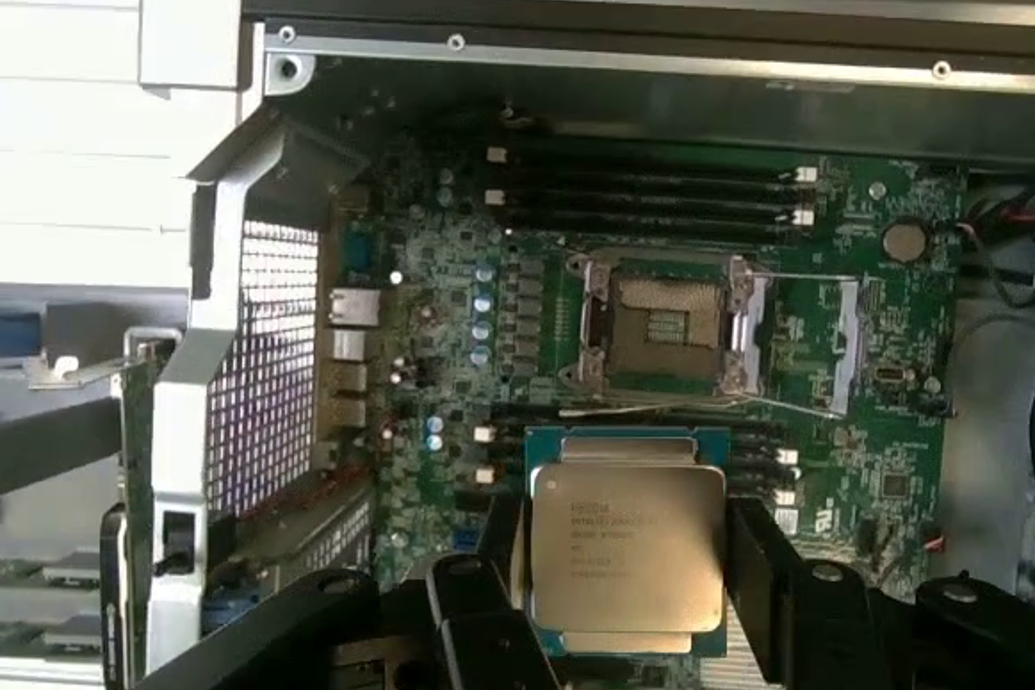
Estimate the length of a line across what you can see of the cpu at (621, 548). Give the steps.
Actual span ~ 4.3 cm
Edges: (621, 652), (623, 428)
Apparent span = sqrt((623 - 621)**2 + (652 - 428)**2) = 224 px
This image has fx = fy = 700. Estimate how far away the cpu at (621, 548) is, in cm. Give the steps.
Depth = focal length * actual span / apparent span = 700 * 4.3 / 224 = 13.4 cm
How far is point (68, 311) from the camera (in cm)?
35.7
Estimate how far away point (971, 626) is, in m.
0.09
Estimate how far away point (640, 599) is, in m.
0.13
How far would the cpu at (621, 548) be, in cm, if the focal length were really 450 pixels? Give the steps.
Depth = focal length * actual span / apparent span = 450 * 4.3 / 224 = 8.6 cm
